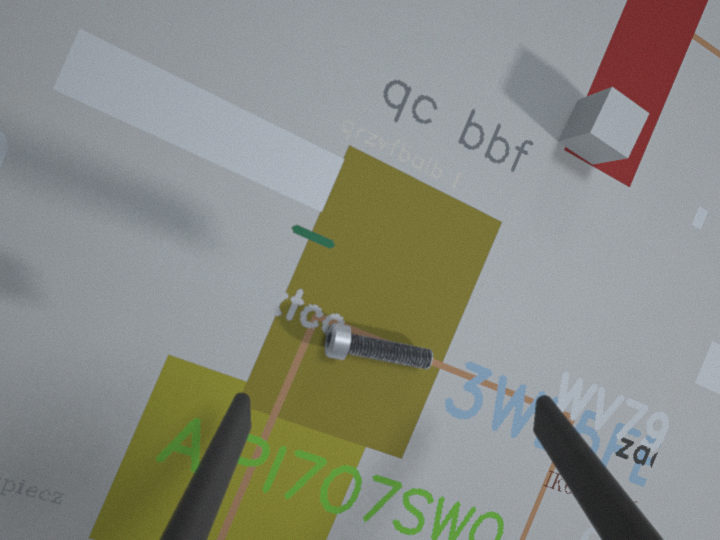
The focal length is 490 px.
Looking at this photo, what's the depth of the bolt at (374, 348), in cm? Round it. Around 18 cm.
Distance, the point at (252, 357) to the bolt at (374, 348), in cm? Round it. Around 4 cm.
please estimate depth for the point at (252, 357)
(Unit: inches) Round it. Around 7 in.
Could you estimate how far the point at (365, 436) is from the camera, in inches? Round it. Around 7 in.
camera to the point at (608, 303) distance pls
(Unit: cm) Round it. Around 21 cm.
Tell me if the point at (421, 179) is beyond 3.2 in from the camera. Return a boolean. True
